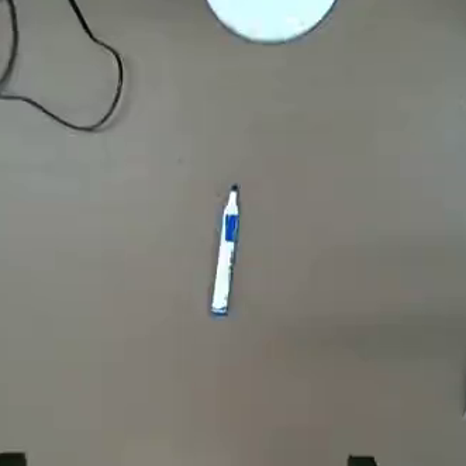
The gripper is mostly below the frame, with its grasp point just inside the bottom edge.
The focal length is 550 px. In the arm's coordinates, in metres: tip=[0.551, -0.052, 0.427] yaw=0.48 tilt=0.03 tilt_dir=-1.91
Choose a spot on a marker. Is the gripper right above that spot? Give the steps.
Marker: at (224, 252)
Going straight down, the gripper lands at: (227, 275)
Offset right in the picture: about -0.003 m
Offset up in the picture: about 0.024 m
Picture right, in the arm's axes = (cos(yaw), sin(yaw)) = (cos(0.48), sin(0.48)) = (0.887, 0.462)
Picture up, in the arm's axes = (-sin(yaw), cos(yaw)) = (-0.462, 0.887)
Move = offset right * picture right + offset up * picture up = -0.003 * (0.887, 0.462) + 0.024 * (-0.462, 0.887) = (-0.014, 0.020) m
Goal = tip + move = (0.551, -0.052) + (-0.014, 0.020) = (0.537, -0.032) m
Distance to move = sqrt((-0.014)^2 + 0.020^2) = 0.024 m
Lined up (within 0.02 m)? 0.024 >= 0.02, so no
